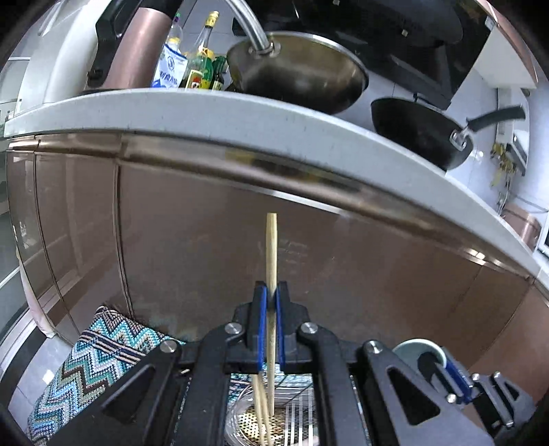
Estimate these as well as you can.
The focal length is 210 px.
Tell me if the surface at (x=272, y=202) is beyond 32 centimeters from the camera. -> No.
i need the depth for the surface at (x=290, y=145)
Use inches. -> 6.7 inches.
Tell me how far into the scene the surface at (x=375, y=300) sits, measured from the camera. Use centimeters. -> 24.7 centimeters.
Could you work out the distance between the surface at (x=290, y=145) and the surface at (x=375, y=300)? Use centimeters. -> 22.0 centimeters.
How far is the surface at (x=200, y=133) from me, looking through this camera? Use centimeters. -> 16.7 centimeters.
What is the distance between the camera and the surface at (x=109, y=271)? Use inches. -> 9.7 inches.
